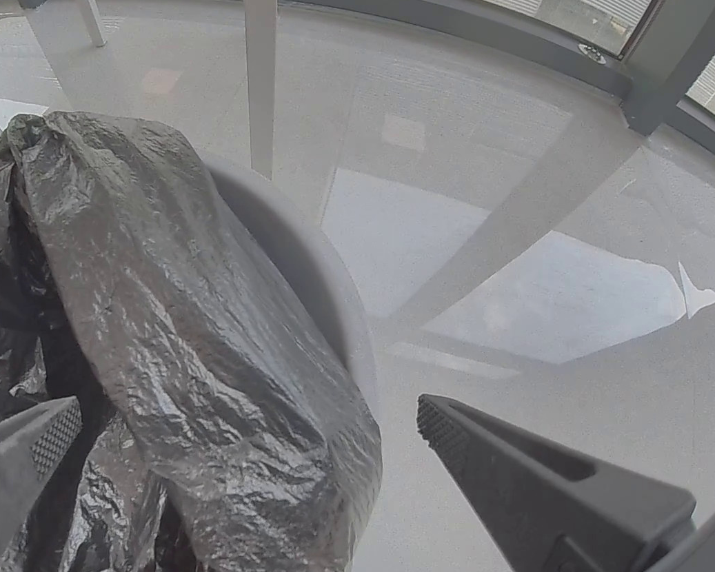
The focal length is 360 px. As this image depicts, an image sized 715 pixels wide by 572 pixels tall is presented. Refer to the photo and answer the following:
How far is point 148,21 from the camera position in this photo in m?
0.494

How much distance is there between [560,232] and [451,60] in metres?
0.372

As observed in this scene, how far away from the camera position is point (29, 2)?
433 mm

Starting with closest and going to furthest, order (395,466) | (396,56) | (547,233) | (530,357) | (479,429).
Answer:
(479,429) → (395,466) → (530,357) → (547,233) → (396,56)

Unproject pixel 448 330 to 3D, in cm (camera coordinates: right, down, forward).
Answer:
(9.6, 4.7, 38.8)

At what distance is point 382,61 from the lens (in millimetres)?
555

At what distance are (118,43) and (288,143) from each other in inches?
16.88

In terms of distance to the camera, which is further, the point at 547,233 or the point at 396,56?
the point at 396,56

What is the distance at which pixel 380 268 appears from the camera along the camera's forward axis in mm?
398

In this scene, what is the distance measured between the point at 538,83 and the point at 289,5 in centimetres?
52.7

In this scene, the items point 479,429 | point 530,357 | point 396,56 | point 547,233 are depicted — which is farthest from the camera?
point 396,56

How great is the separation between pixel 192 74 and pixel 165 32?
16.4cm

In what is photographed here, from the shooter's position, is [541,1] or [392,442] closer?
[392,442]

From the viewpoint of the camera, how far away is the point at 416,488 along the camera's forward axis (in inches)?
12.68

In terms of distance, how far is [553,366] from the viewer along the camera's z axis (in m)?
0.399

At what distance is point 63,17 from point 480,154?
91.2 cm

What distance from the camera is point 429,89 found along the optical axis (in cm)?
54.8

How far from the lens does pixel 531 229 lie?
0.469 meters

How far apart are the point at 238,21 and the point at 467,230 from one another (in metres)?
0.570

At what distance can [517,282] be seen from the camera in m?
0.430

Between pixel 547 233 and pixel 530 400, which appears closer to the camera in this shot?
pixel 530 400

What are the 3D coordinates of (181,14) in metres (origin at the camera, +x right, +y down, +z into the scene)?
(-0.321, -0.543, 0.517)

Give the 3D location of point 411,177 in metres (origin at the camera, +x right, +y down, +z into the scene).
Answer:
(0.074, -0.137, 0.459)
